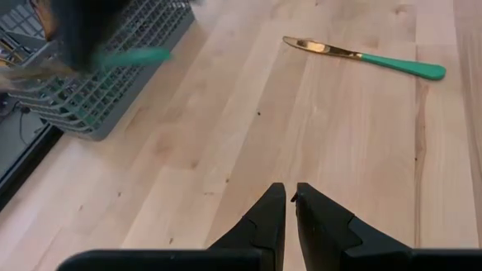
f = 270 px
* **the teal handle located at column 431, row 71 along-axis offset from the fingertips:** 23.3 centimeters
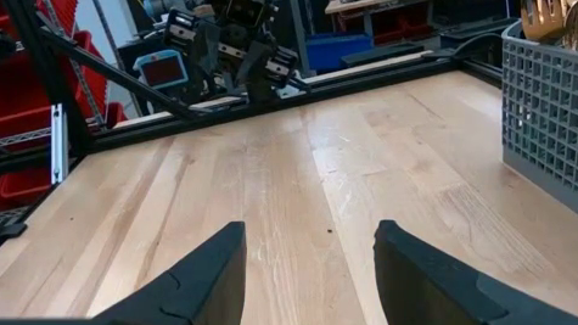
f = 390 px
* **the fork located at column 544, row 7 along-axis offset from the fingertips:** 24.4 centimeters
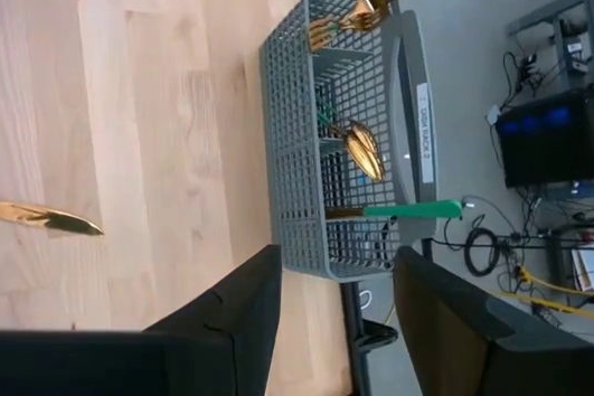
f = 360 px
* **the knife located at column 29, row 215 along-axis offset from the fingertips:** 22.7 centimeters
